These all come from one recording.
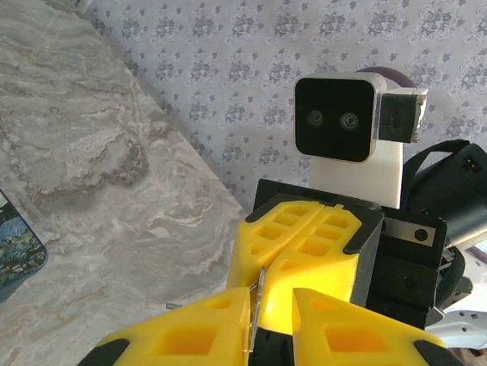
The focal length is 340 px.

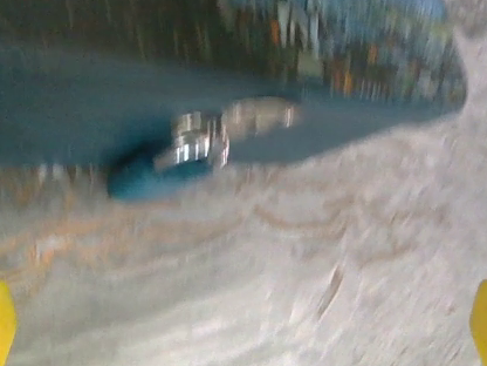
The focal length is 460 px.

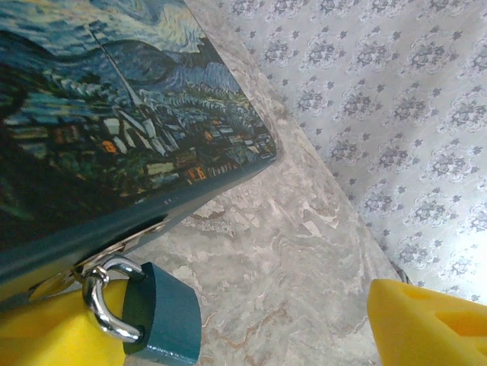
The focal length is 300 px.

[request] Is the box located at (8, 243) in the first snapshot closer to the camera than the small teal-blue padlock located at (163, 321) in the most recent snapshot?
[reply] No
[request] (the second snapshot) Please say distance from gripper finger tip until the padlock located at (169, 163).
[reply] About 46 mm
